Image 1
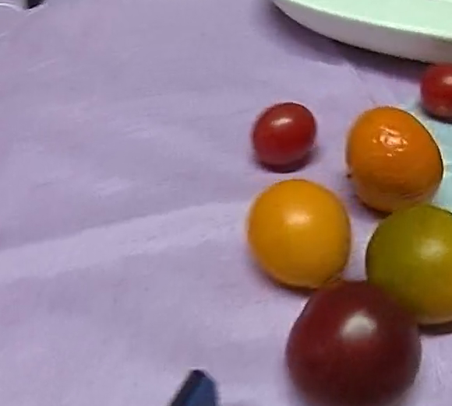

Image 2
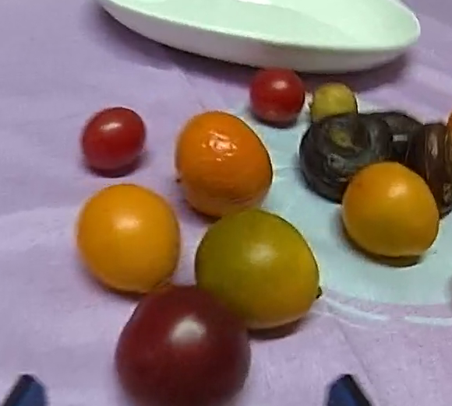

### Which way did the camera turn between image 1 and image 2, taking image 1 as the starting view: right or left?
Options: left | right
right

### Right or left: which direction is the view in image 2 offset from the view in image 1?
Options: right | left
right

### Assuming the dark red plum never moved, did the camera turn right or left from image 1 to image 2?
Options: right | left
right

